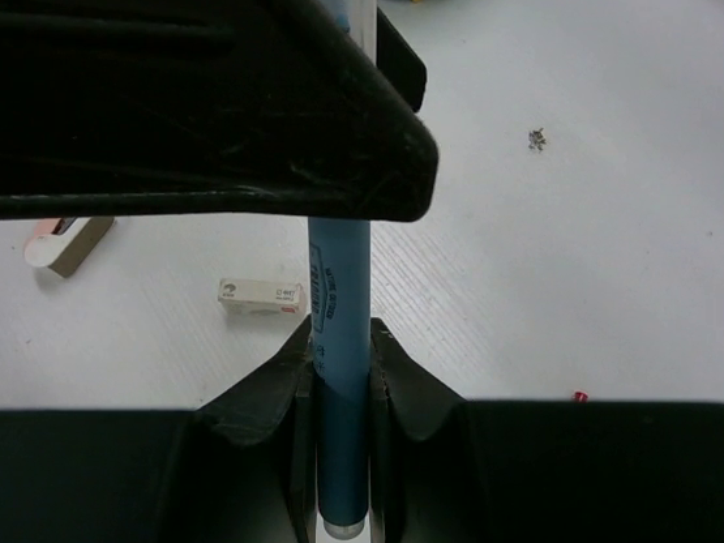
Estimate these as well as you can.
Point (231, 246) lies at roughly 372 mm from the camera.
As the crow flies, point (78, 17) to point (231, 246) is 317 mm.
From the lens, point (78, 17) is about 62 mm away.
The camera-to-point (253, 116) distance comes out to 70 mm.
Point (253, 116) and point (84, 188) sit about 27 mm from each other.
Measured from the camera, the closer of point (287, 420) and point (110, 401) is point (287, 420).
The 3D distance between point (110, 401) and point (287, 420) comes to 305 mm.
